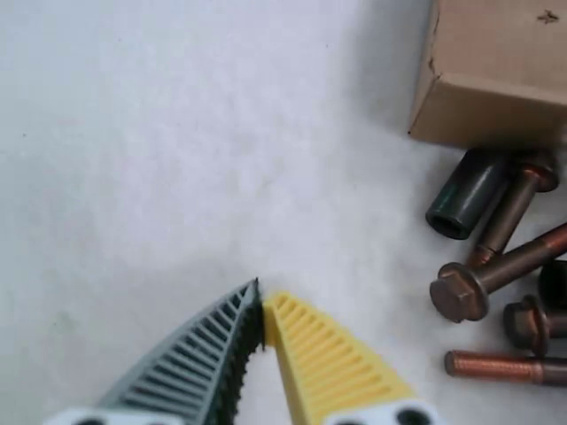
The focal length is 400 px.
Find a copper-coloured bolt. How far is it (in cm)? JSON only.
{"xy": [536, 176], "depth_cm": 16.2}
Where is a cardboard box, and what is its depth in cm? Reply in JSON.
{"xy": [493, 83], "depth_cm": 14.2}
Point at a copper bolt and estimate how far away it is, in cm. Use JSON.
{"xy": [462, 363], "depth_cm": 14.4}
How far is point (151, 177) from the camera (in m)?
0.183
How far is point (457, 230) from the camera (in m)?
0.164
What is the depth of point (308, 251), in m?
0.169
